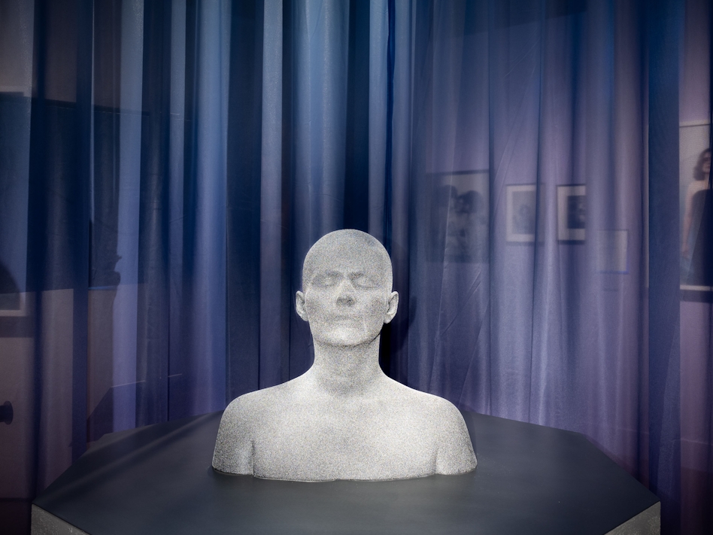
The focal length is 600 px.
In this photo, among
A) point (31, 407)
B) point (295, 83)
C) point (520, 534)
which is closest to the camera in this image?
point (520, 534)

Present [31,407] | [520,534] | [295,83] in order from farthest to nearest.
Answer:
[295,83] → [31,407] → [520,534]

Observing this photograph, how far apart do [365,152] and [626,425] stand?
1.13 m

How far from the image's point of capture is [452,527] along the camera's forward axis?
1.11 metres

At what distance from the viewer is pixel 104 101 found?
181 cm

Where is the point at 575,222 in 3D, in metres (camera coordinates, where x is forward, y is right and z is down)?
(1.72, 0.62, -0.13)

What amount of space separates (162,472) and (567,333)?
3.71 feet

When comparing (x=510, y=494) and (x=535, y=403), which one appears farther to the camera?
(x=535, y=403)

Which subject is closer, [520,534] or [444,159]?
[520,534]

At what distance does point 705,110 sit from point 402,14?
0.94m

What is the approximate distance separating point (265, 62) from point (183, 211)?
0.57 meters

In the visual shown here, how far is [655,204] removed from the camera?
5.20 ft

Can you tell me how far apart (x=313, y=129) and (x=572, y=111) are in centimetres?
82

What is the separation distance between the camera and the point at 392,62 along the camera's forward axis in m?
1.99

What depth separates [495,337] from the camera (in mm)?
1831

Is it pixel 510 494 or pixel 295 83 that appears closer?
pixel 510 494

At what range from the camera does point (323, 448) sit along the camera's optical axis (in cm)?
130

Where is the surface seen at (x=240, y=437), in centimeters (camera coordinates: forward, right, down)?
(131, -25, 37)

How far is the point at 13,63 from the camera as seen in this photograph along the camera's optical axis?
166 centimetres

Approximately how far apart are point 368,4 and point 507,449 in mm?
1440

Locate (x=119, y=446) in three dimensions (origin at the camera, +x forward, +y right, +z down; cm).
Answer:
(153, -60, 45)

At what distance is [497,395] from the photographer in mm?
1865

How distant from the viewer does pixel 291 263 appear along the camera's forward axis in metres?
2.02
